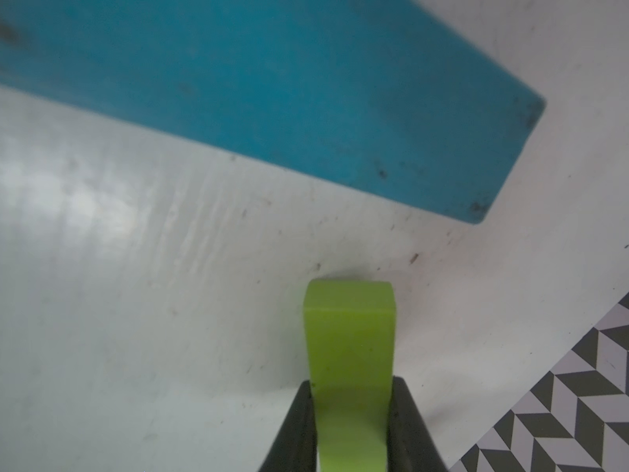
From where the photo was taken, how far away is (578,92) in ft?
0.231

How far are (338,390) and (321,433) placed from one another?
0.016m

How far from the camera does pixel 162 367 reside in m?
0.074

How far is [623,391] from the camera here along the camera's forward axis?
7.42 inches

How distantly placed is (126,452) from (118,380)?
0.104ft

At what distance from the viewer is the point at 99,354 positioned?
66mm

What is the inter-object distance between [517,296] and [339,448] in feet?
0.335

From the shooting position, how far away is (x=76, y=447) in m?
0.077

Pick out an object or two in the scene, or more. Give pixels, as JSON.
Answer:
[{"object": "lime block", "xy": [348, 326]}]

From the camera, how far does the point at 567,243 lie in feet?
0.357

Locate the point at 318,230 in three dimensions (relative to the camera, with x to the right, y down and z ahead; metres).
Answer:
(0.002, -0.001, 0.067)

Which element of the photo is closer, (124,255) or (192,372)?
(124,255)

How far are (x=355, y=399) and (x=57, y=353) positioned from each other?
7.2 centimetres

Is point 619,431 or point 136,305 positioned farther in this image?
point 619,431

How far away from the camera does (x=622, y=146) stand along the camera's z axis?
0.088 m

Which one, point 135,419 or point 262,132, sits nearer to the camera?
point 262,132

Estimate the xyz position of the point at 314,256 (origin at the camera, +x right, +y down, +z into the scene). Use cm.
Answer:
(0.0, 0.5, 7.1)

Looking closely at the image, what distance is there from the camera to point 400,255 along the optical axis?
81mm
